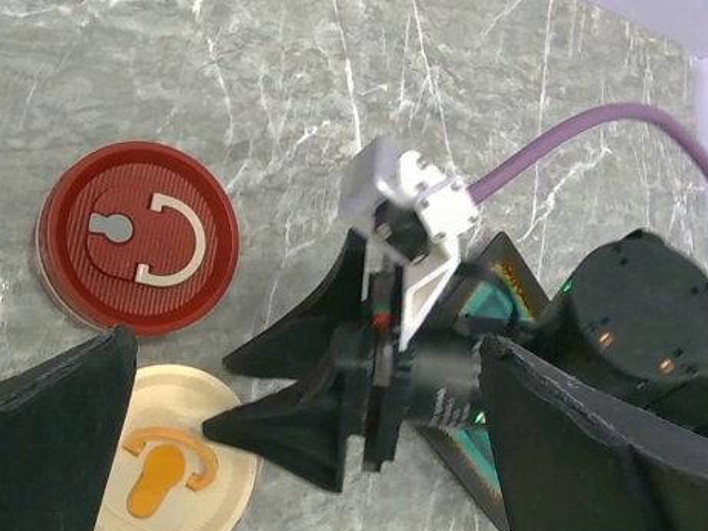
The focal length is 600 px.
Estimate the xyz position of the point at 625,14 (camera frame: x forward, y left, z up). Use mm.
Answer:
(824, -367, 339)

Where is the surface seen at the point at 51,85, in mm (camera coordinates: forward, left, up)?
(391, 201, 120)

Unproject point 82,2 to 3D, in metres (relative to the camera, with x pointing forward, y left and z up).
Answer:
(0.409, 0.189, 0.183)

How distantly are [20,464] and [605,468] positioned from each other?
0.292 ft

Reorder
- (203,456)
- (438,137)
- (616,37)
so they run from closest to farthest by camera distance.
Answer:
(203,456)
(438,137)
(616,37)

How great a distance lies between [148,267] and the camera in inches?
13.82

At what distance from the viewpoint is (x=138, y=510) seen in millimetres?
325

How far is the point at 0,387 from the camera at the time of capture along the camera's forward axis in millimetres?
101

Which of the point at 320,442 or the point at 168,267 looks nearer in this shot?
the point at 320,442

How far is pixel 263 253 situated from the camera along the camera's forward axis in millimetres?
466

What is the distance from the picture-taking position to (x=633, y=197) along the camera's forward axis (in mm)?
786

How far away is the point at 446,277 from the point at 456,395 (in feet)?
0.205

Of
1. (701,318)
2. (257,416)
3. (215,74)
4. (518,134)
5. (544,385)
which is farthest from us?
(518,134)

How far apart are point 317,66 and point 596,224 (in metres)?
0.404

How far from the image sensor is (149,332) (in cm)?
34.5

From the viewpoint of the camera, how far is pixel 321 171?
50.8cm

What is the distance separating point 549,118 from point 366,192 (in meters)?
0.538

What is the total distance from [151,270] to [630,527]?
0.317 meters

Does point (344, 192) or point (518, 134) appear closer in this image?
point (344, 192)

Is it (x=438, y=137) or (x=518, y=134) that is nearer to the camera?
(x=438, y=137)

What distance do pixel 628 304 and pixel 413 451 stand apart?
0.342 metres

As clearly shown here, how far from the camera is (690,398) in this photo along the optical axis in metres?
0.224

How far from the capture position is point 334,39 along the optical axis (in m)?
0.535
